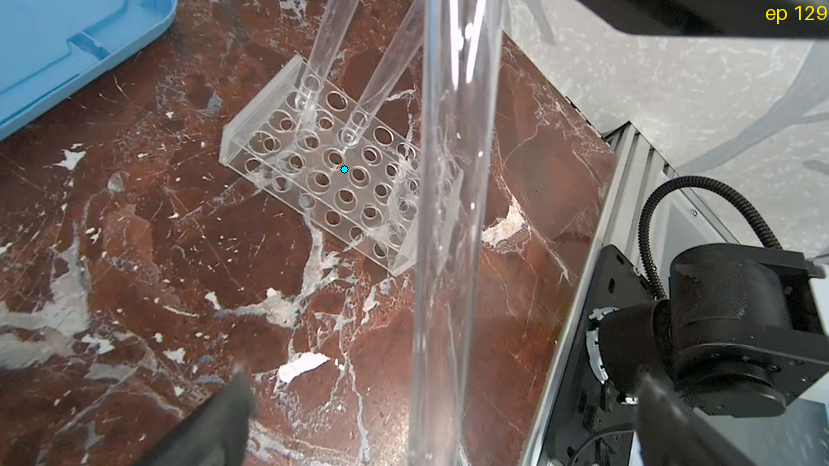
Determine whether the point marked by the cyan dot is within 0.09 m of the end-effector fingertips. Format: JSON {"result": false}
